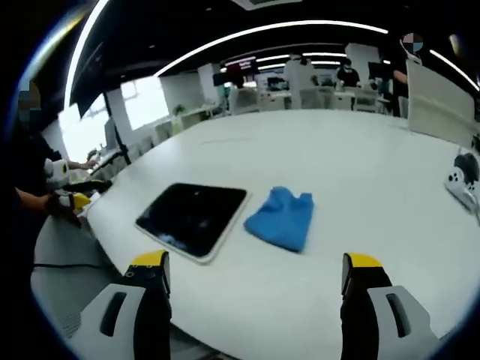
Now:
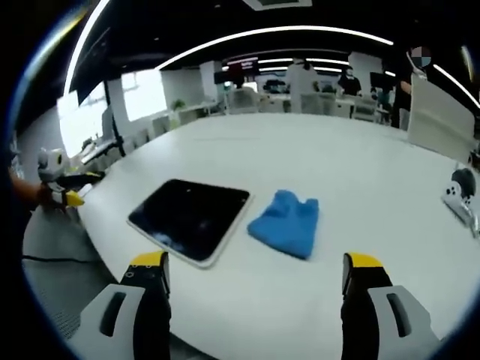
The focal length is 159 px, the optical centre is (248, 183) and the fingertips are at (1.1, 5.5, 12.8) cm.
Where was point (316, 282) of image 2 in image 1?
[310, 275]
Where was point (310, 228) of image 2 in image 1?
[304, 221]
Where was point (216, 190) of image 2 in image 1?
[215, 190]
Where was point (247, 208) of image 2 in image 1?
[244, 206]
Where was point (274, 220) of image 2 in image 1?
[270, 215]
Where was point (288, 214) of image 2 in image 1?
[283, 209]
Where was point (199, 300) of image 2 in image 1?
[199, 294]
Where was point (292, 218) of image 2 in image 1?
[286, 213]
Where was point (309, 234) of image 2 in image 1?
[303, 227]
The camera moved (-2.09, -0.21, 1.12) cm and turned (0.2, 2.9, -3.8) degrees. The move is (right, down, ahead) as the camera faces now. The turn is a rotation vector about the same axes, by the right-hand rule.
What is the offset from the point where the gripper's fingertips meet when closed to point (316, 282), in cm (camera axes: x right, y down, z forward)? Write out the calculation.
In image 1: (310, 275)
Lens distortion: too large to triangulate
Estimated depth ≈ 14.4 cm
Right of the camera ≈ 7.7 cm
Down from the camera ≈ 11.4 cm
Offset = (right, down, depth) - fingertips = (7.7, 11.4, 14.4) - (1.1, 5.5, 12.8) = (6.6, 5.9, 1.6) cm
Would the fingertips close on that exact spot? no
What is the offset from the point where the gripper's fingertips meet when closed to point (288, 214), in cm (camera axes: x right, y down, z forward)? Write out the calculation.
In image 1: (283, 209)
Lens distortion: too large to triangulate
Estimated depth ≈ 22.2 cm
Right of the camera ≈ 5.8 cm
Down from the camera ≈ 4.6 cm
Offset = (right, down, depth) - fingertips = (5.8, 4.6, 22.2) - (1.1, 5.5, 12.8) = (4.7, -0.9, 9.4) cm
Would the fingertips close on that exact spot? no
